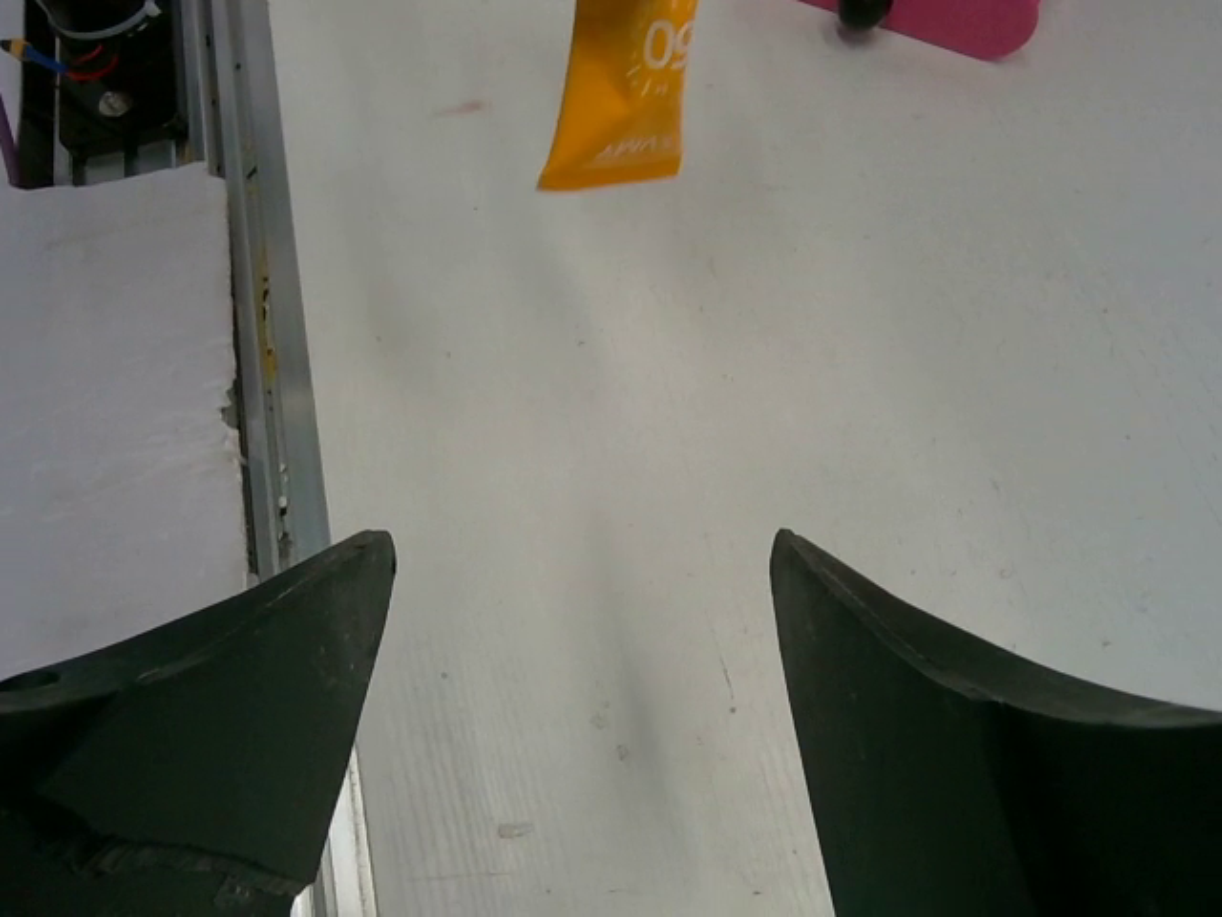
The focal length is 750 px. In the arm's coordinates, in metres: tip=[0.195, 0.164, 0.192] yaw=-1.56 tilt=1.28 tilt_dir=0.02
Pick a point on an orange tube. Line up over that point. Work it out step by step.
Orange tube: pixel (621, 109)
Going straight down, the gripper lands at: (603, 673)
Gap right in the picture ≈ 0.008 m
Gap up in the picture ≈ 0.114 m
Picture right, in the arm's axes = (cos(yaw), sin(yaw)) = (cos(-1.56), sin(-1.56)) = (0.011, -1.000)
Picture up, in the arm's axes = (-sin(yaw), cos(yaw)) = (1.000, 0.011)
Move = gap right × picture right + gap up × picture up = 0.008 × (0.011, -1.000) + 0.114 × (1.000, 0.011) = (0.114, -0.007) m
Goal = tip + move = (0.195, 0.164) + (0.114, -0.007) = (0.309, 0.157) m
Length of the move = √(0.114² + (-0.007)²) = 0.114 m
Already lined up (within 0.02 m)? 0.114 ≥ 0.02, so no
